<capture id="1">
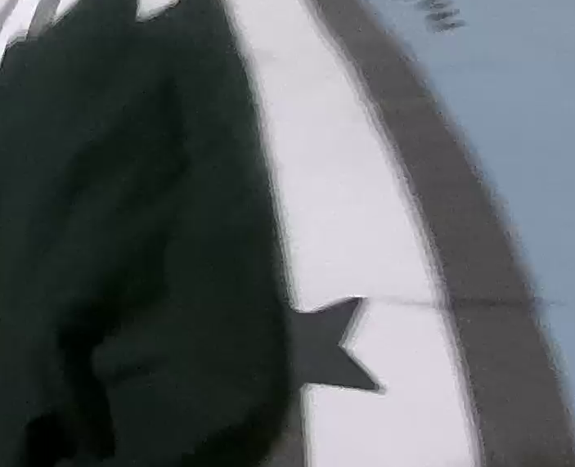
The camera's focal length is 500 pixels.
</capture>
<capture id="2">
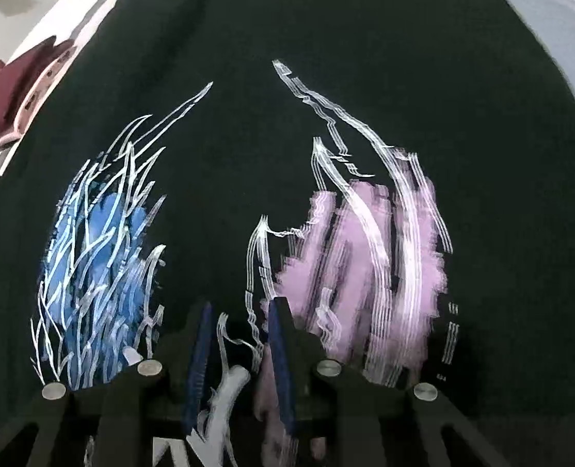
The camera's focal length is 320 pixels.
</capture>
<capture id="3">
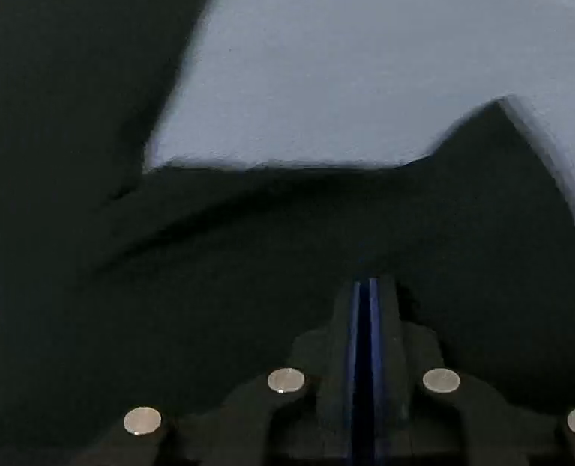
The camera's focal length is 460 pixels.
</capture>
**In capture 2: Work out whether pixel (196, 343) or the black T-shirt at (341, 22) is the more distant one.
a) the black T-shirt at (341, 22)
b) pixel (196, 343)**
a) the black T-shirt at (341, 22)

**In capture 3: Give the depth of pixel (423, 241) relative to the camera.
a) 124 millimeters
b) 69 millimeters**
a) 124 millimeters

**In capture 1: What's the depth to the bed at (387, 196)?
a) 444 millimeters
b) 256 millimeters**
b) 256 millimeters

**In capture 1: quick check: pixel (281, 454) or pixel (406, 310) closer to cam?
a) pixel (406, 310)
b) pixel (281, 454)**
b) pixel (281, 454)

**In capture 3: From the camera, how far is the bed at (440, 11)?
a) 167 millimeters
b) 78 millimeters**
a) 167 millimeters

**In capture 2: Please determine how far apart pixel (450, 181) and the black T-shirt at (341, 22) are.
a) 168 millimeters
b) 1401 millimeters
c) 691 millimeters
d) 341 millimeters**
a) 168 millimeters

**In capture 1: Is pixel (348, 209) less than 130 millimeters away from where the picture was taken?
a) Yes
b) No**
b) No

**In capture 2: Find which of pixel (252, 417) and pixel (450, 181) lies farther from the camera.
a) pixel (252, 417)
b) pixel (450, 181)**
b) pixel (450, 181)

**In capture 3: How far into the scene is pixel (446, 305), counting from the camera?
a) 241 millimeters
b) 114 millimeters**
b) 114 millimeters

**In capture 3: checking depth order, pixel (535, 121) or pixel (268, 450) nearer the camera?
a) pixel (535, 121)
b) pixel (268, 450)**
b) pixel (268, 450)

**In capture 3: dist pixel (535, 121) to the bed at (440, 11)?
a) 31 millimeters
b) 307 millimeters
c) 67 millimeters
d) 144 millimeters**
c) 67 millimeters

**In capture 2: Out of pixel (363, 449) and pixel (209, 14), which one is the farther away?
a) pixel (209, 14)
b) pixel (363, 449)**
a) pixel (209, 14)

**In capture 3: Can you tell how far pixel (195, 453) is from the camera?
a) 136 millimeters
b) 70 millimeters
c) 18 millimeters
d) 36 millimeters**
b) 70 millimeters

